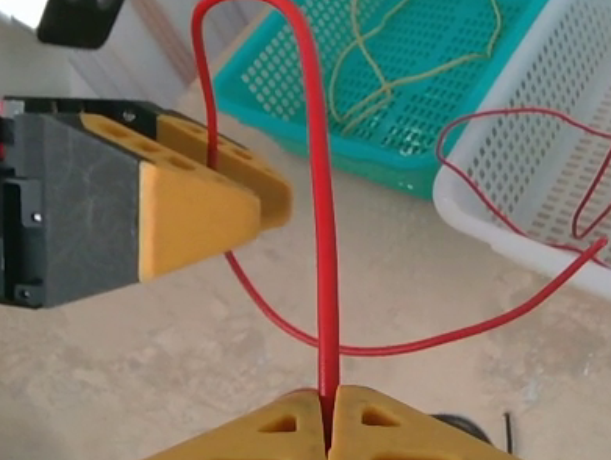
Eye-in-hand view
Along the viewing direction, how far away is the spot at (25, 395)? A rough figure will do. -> ~0.61 meters
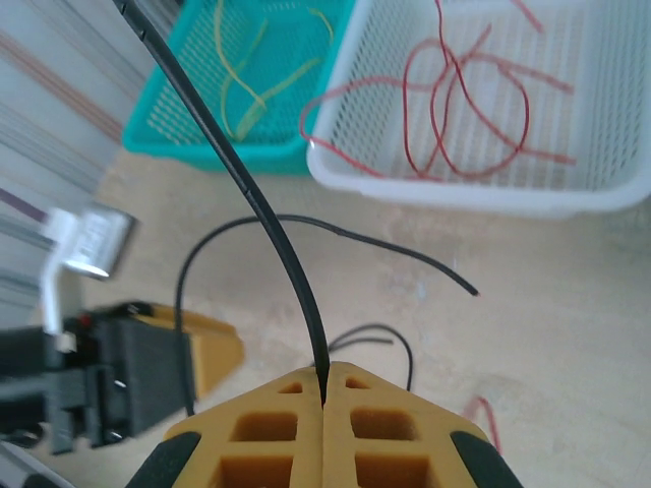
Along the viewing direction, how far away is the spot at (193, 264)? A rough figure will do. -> ~0.51 meters
